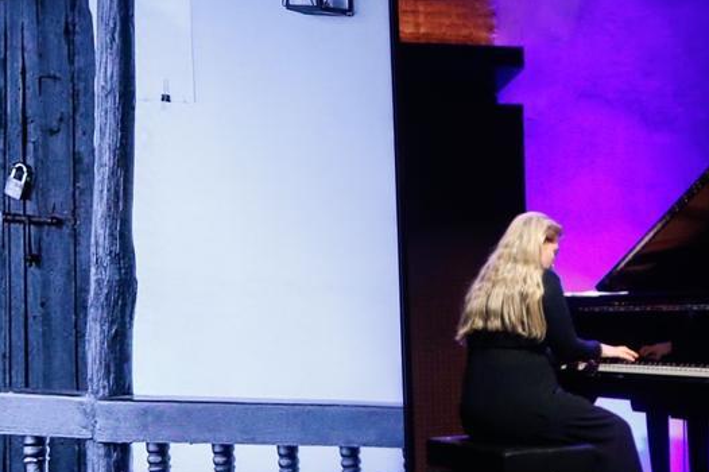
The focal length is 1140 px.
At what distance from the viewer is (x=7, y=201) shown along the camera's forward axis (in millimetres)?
2205

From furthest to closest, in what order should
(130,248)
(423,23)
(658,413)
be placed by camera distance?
(423,23)
(658,413)
(130,248)

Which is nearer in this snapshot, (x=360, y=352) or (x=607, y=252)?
(x=360, y=352)

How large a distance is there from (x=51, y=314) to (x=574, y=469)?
2.53 metres

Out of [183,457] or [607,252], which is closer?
[183,457]

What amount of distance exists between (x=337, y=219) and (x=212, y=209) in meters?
0.30

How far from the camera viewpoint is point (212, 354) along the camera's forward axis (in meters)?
2.36

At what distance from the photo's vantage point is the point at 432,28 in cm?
673

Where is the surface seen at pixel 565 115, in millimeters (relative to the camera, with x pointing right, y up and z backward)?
(1265, 727, -6867)

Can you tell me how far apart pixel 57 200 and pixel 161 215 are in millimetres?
211

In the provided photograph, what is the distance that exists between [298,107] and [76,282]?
617 mm

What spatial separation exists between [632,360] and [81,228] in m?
2.86

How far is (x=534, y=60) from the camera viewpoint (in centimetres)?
685

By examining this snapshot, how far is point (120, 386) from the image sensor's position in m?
2.28

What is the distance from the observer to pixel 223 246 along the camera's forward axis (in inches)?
93.6

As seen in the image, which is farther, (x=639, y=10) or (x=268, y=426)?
(x=639, y=10)

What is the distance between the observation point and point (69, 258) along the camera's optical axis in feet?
7.38

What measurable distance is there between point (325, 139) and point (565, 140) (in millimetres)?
4548

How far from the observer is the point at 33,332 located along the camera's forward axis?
7.28 ft

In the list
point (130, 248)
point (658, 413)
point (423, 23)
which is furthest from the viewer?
point (423, 23)

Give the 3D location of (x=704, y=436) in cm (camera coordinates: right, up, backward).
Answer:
(137, -79, -454)

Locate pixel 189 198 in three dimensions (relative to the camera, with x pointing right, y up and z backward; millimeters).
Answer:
(-344, 77, -2349)

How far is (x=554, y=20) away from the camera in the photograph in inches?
272
